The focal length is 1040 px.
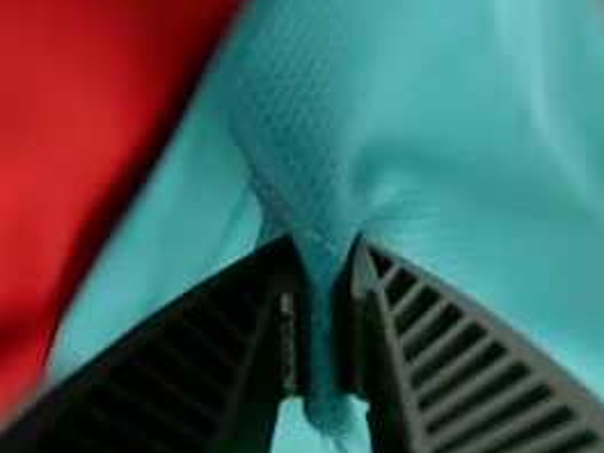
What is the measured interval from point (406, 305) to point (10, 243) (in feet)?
0.37

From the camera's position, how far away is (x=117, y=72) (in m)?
0.20

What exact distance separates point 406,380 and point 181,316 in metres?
0.03

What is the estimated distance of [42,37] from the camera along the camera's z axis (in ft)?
0.66

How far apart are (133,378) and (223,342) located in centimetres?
1.2

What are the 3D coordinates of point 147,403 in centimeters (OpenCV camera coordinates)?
(-1.4, 1.6, 10.1)

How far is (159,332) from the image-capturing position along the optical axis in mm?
112

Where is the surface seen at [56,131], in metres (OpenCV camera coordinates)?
(-0.048, -0.019, 0.205)

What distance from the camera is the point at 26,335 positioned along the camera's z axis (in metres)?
0.21

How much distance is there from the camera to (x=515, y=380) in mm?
103

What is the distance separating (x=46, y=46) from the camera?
7.98 inches

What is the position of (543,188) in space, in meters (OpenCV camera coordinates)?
(0.048, -0.007, 0.207)

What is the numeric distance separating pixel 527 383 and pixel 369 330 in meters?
0.02

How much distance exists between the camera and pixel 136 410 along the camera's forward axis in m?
0.10

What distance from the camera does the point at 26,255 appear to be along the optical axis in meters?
0.21

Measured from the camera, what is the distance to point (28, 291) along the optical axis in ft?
0.69
